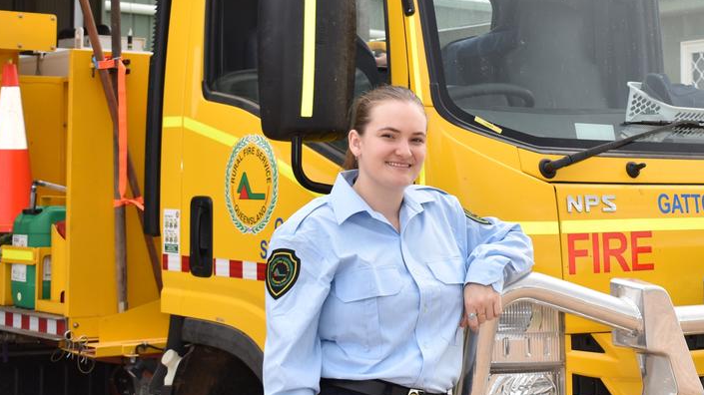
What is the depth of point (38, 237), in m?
4.996
